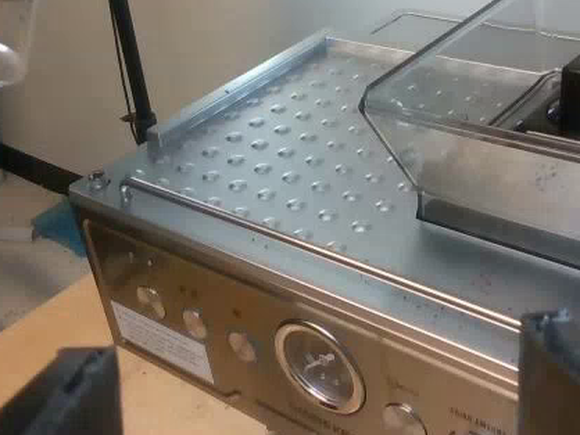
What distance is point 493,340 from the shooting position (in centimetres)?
29.3

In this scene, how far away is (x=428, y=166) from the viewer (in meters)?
0.345

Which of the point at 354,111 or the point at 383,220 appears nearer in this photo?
the point at 383,220

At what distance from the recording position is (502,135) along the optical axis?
31.1cm

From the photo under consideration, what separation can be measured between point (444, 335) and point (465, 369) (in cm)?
1.3

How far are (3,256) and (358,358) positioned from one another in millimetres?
2231

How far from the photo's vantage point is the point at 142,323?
0.430m

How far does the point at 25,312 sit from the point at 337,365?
1969mm

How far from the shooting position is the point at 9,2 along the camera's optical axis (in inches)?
15.76

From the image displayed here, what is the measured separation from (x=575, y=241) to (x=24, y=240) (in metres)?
2.313

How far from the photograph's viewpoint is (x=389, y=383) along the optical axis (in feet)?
1.060

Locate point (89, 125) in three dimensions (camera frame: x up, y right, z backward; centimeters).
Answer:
(25.6, -55.5, -235.6)

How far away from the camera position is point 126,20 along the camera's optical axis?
138.7cm

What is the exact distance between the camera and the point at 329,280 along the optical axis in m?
0.334

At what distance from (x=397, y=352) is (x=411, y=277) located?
0.033m

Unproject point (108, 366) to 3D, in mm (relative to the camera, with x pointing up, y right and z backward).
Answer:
(-19, -23, -109)

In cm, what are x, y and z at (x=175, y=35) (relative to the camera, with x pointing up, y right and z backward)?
(38.3, -24.0, -177.6)

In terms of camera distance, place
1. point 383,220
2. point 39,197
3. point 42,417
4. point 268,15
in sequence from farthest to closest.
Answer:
point 39,197 → point 268,15 → point 383,220 → point 42,417

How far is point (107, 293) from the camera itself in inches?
17.30

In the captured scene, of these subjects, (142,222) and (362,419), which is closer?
(362,419)

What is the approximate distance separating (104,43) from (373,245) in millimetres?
1869

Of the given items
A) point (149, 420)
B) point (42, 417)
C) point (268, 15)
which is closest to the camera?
point (42, 417)

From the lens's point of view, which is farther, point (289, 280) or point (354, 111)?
point (354, 111)
